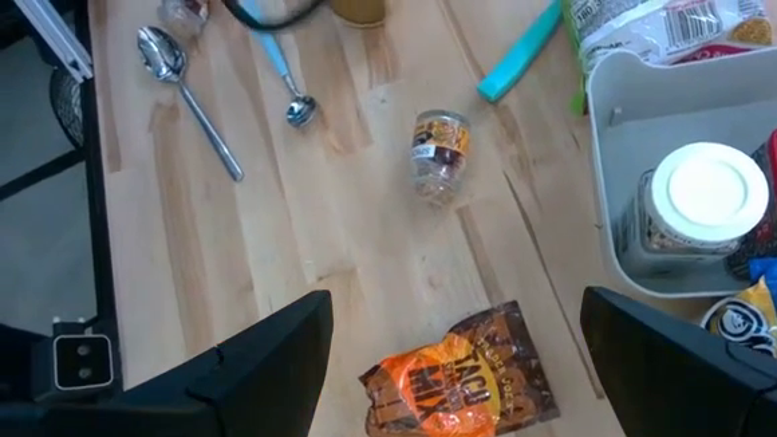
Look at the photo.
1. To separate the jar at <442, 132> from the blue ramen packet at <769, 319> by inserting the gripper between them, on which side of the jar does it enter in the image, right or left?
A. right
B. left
A
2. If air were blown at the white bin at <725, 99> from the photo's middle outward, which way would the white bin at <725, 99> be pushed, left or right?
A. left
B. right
B
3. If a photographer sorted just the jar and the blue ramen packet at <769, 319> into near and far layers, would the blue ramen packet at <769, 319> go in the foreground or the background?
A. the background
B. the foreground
B
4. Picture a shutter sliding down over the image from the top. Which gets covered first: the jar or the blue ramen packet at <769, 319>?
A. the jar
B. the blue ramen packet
A
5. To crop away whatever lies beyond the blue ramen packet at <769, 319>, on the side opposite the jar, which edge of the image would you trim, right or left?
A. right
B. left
A
